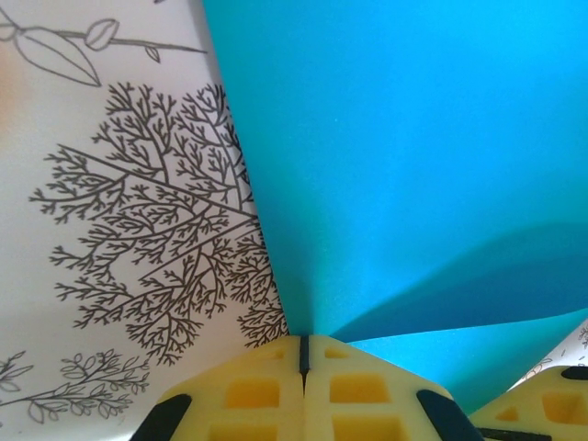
Along the camera's viewing axis, the paper at (413, 165) is 9 cm out.
The picture puts the spot at pixel (168, 97) at a depth of 6 cm.
From the viewpoint of this photo, the spot at pixel (372, 101) is 8 cm away.
